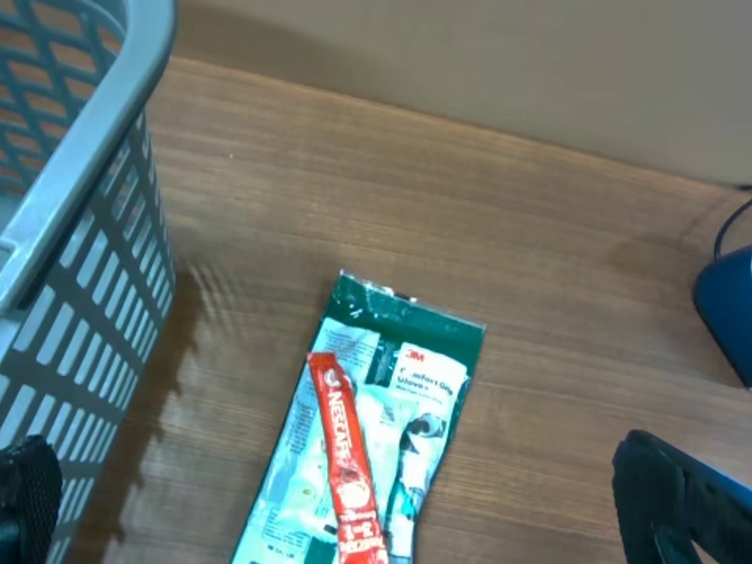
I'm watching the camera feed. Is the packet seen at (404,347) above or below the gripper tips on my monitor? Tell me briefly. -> In the photo, the packet seen at (404,347) is above the gripper tips.
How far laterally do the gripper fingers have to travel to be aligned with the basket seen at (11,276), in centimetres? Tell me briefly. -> Just about 9.8 centimeters left.
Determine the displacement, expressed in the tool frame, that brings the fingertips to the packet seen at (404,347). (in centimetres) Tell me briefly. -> You'd move 4.6 centimeters right, 16.7 centimeters down and 29.4 centimeters forward.
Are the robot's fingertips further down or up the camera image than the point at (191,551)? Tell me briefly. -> The robot's fingertips are further up in the camera image.
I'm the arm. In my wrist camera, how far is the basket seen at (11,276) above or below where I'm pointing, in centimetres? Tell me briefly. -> Target offset 0.9 centimeters up.
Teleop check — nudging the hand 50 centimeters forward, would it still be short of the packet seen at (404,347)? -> no
